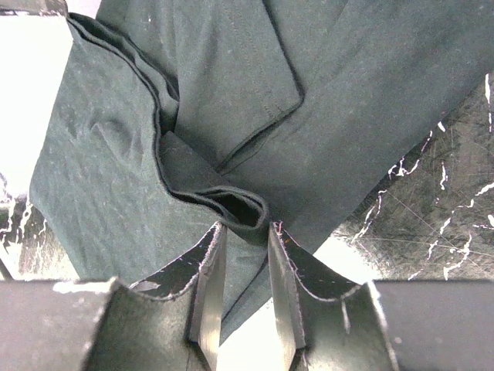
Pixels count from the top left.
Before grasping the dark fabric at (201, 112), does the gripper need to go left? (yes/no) Yes
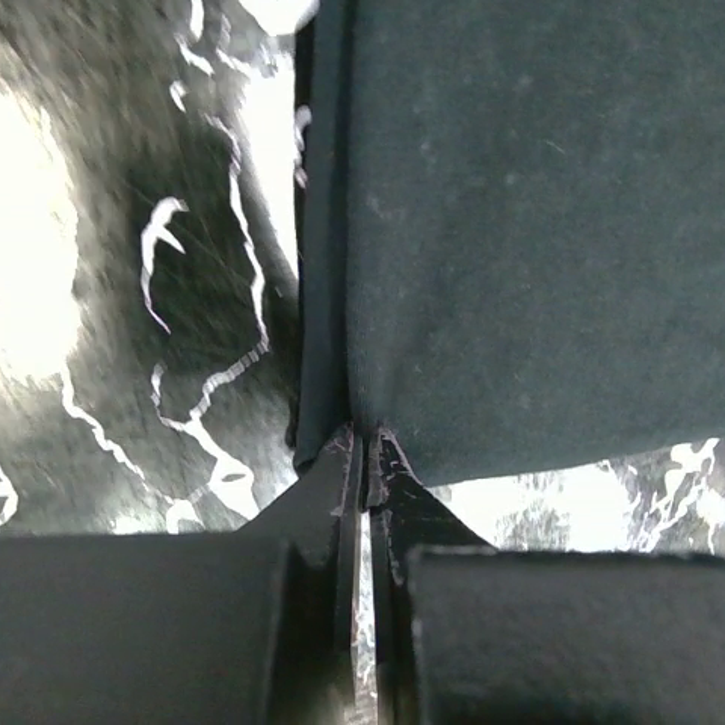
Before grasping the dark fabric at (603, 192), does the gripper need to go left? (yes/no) No
